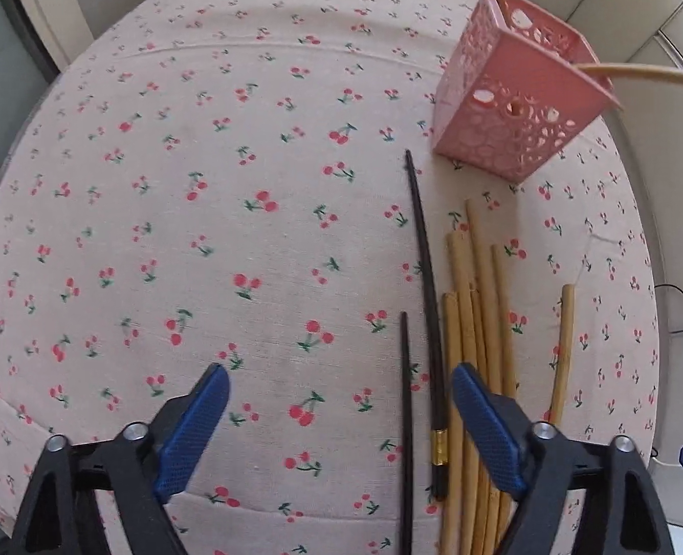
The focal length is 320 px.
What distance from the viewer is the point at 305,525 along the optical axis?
0.124 meters

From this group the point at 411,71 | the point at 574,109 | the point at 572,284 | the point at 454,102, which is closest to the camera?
the point at 574,109

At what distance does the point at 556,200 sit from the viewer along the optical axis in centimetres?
19.0

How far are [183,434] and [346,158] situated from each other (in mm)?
159

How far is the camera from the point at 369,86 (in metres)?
0.191

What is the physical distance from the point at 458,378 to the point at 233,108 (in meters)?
0.196

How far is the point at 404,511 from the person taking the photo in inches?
5.15

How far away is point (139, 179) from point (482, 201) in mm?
212

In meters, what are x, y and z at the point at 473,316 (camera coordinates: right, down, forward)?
(0.071, 0.021, 0.160)

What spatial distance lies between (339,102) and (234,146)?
0.243 feet

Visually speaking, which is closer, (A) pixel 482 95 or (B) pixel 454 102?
(A) pixel 482 95

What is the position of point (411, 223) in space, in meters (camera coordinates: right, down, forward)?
(0.038, -0.030, 0.169)

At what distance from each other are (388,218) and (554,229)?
125mm

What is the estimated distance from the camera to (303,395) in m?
0.141

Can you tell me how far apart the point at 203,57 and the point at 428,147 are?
0.187 metres

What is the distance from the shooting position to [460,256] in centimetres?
16.5

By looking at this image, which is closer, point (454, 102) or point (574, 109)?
point (574, 109)

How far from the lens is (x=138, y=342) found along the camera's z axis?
0.445 feet

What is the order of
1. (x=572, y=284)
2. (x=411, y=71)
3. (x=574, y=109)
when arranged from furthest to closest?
(x=411, y=71) → (x=572, y=284) → (x=574, y=109)

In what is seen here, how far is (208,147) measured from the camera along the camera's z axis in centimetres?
16.6

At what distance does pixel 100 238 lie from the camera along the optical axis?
0.145m

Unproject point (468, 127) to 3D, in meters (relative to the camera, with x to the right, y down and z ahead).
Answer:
(0.070, -0.084, 0.152)

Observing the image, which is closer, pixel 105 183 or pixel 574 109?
pixel 574 109
